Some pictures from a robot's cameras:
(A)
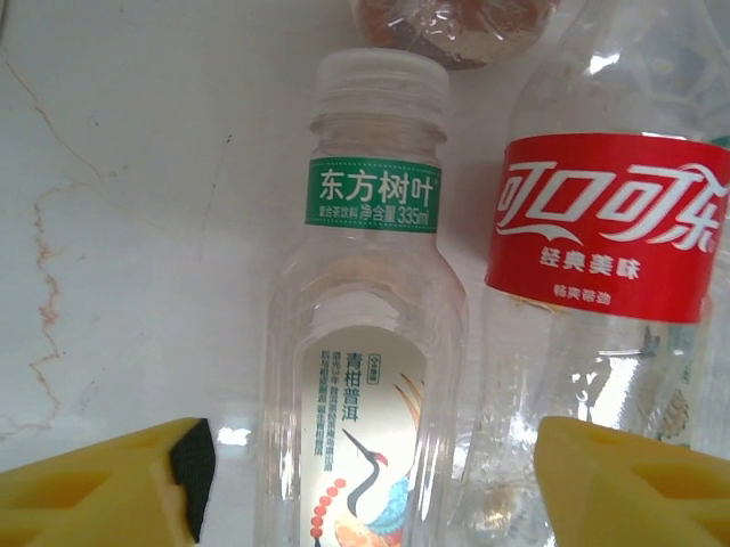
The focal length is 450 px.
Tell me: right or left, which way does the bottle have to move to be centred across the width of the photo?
Left

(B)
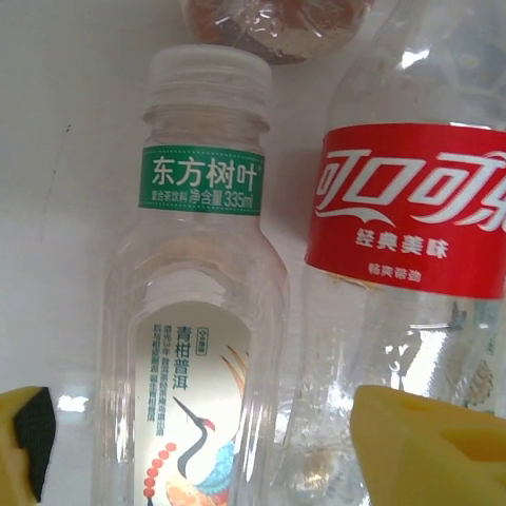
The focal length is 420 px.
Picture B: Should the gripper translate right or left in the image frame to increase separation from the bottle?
Left

